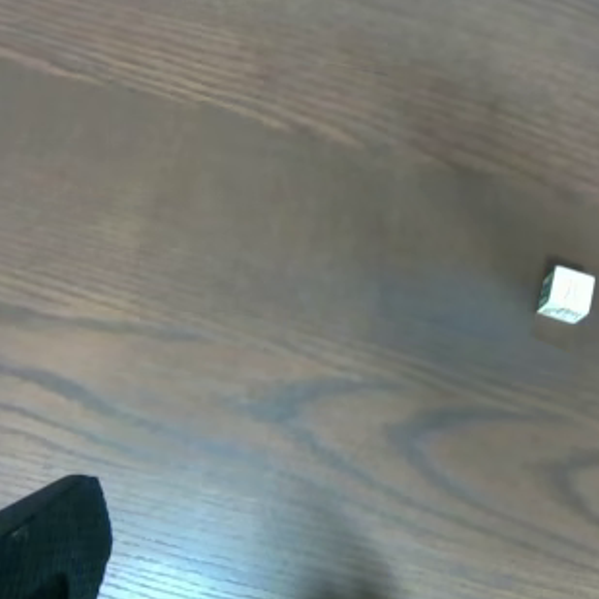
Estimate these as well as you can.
the cube seen at column 567, row 297 broader than 6.8 centimeters
A. No B. Yes
A.
